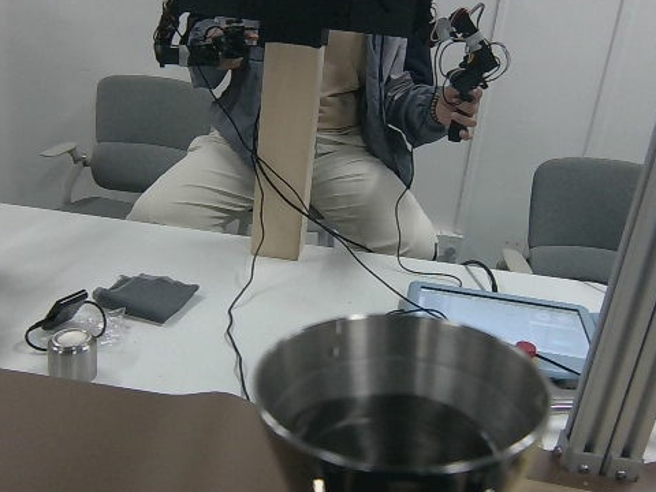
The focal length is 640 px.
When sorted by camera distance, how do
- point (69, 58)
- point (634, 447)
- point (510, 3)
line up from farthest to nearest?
point (69, 58)
point (510, 3)
point (634, 447)

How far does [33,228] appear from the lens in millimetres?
1223

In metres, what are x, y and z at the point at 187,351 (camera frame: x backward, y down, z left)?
(-0.878, 0.145, 0.192)

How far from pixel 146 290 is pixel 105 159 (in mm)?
1461

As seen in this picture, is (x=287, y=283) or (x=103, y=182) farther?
(x=103, y=182)

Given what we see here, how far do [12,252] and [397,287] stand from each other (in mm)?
678

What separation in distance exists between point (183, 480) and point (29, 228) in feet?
2.853

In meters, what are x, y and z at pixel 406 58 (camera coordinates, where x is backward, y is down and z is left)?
(-1.546, -0.462, -0.193)

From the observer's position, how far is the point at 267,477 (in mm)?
527

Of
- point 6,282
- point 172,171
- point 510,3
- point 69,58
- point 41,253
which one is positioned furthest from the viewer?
point 69,58

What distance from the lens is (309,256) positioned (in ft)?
4.044

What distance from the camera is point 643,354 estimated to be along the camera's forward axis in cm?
52.1

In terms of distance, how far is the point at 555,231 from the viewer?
177.4 centimetres

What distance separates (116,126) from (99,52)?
31.8 cm

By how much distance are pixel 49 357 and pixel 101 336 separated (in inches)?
4.69

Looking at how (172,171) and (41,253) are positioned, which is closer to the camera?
(41,253)

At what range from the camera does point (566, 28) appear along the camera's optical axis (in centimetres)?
225.1

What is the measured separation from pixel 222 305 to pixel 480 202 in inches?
67.01

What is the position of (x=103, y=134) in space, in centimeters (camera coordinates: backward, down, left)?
(-233.8, -41.1, 82.9)

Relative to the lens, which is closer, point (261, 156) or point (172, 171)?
point (261, 156)

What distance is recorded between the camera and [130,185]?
2.332 m

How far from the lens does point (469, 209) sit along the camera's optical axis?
2.520 meters

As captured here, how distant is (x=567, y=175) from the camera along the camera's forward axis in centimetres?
171.1
